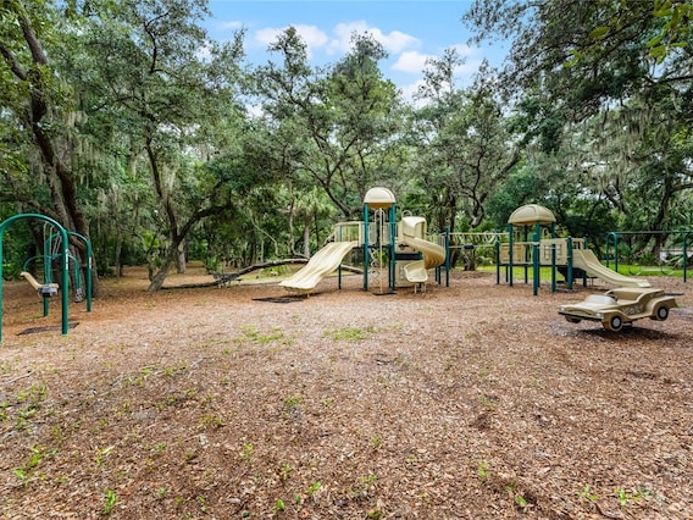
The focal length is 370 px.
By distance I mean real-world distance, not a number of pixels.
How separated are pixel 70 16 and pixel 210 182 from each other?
7.58m

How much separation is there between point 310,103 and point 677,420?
39.7 ft

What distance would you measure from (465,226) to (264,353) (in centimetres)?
1773

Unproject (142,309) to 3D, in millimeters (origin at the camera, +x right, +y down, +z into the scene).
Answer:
(-4472, 1085, 8286)

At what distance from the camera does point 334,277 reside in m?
16.0

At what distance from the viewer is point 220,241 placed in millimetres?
26371

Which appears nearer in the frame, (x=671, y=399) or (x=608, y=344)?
(x=671, y=399)

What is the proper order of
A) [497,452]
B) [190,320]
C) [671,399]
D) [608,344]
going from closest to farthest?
[497,452] → [671,399] → [608,344] → [190,320]

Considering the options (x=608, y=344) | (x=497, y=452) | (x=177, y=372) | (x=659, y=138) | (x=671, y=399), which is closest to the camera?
(x=497, y=452)

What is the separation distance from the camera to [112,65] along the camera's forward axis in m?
8.25

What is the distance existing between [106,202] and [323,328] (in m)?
12.5

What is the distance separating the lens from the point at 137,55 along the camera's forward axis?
8.40m

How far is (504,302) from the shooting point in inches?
310

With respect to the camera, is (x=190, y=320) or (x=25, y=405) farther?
(x=190, y=320)

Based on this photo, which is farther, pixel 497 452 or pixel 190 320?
pixel 190 320

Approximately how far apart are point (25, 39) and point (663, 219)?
24.7 metres

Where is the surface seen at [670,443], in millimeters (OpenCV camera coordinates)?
(1965, 1112, 2163)

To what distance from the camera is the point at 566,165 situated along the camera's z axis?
609 inches

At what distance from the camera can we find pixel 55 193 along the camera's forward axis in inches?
361

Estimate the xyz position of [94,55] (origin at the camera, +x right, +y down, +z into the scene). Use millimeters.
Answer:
(-5421, -4412, 8181)

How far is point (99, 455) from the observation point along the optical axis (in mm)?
2309

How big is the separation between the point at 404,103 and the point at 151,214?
13.8m

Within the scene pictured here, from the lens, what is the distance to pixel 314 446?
231 cm
